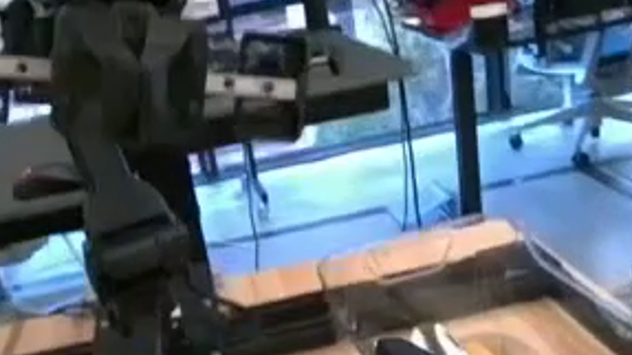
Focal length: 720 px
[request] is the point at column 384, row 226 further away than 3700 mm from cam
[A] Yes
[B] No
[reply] [B] No
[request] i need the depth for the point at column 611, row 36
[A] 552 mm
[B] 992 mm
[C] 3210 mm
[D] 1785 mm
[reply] [C] 3210 mm
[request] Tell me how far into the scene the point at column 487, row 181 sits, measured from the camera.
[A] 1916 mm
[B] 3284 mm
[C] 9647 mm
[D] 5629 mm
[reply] [B] 3284 mm
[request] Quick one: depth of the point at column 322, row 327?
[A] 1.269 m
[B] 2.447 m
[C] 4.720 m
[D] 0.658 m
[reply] [D] 0.658 m
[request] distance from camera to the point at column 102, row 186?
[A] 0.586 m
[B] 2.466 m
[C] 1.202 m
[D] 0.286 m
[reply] [A] 0.586 m
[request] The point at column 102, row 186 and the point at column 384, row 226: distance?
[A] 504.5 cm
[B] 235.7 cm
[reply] [B] 235.7 cm
